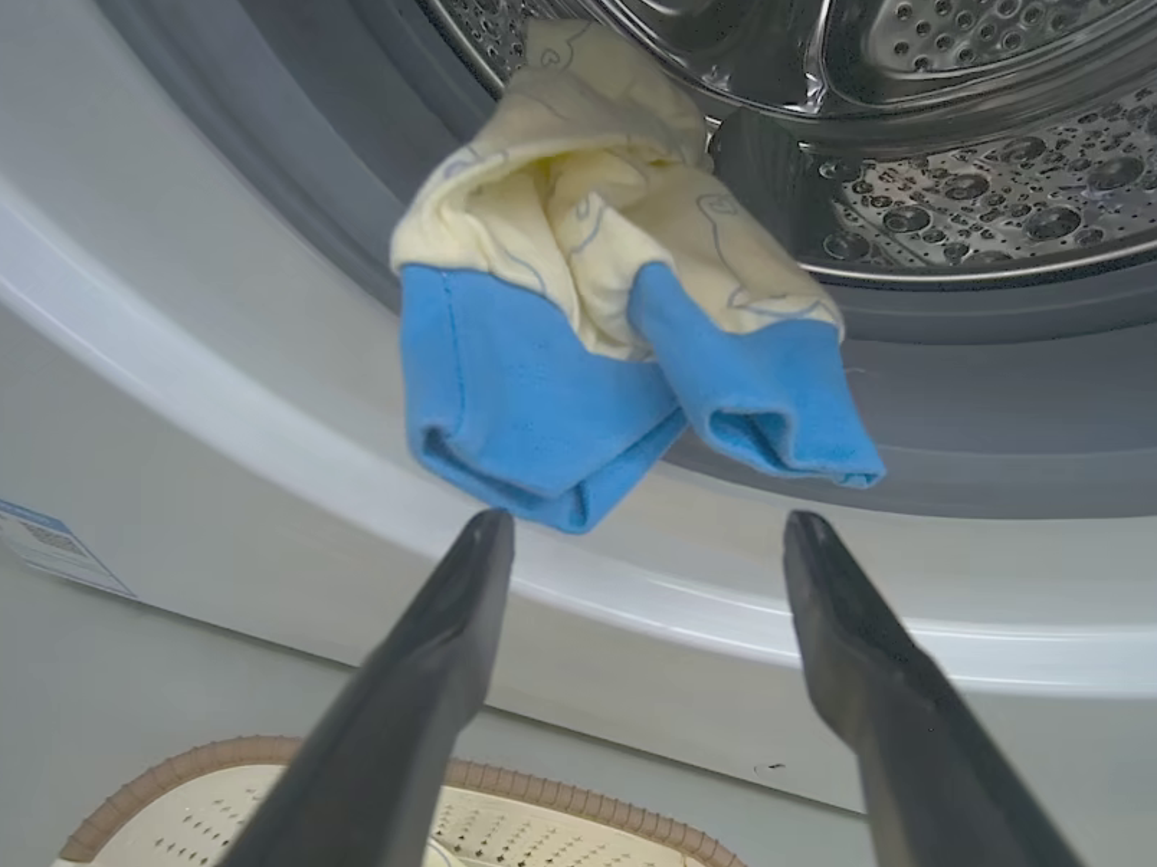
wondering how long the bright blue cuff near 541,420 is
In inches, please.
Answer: 2.4 inches
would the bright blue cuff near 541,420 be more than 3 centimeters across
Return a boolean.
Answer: true
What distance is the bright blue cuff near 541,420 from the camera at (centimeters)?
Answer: 14.3 centimeters
